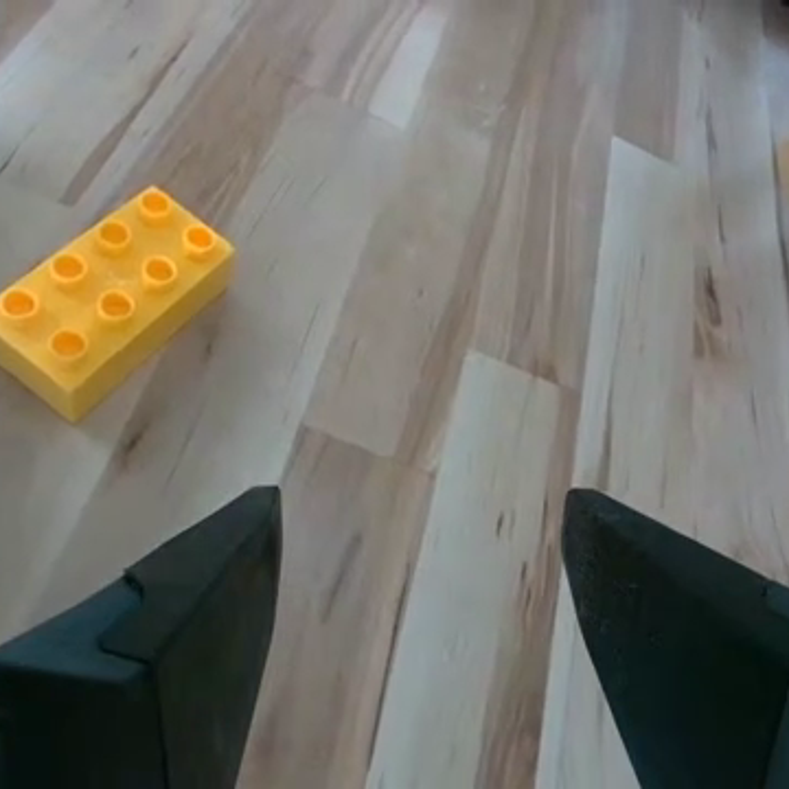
At its longest, the yellow block @ (90,314) measures roughly 2.5in.
A gripper closing on the yellow block @ (90,314) needs an opening of about 1.4in.
The yellow block @ (90,314) has a depth from the camera of 7.1in.
